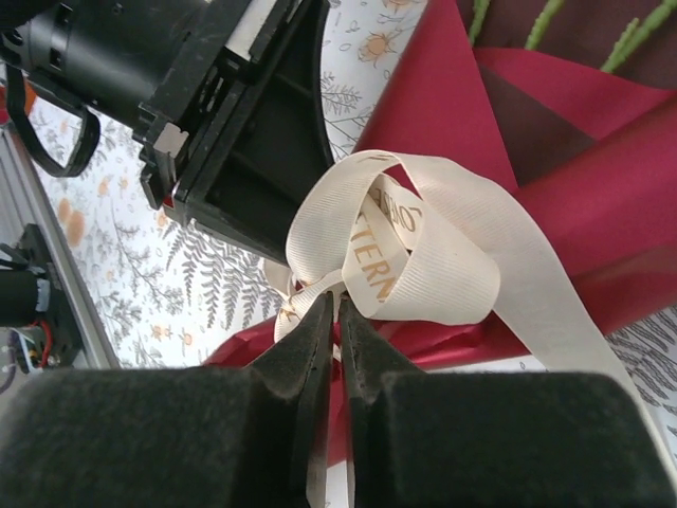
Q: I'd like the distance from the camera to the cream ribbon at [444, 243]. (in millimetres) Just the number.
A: 114
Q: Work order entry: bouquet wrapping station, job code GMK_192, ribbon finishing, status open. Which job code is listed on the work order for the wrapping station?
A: GMK_192
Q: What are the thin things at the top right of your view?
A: They are green stems, possibly of flowers or a plant.
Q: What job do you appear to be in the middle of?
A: It looks like a bow is being tied or adjusted on a wrapped bouquet.
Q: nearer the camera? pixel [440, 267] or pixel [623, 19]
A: pixel [440, 267]
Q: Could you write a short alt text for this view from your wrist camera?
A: Dark gripper fingers reach toward a looped cream ribbon on red wrapping, above a cloth printed with plants.
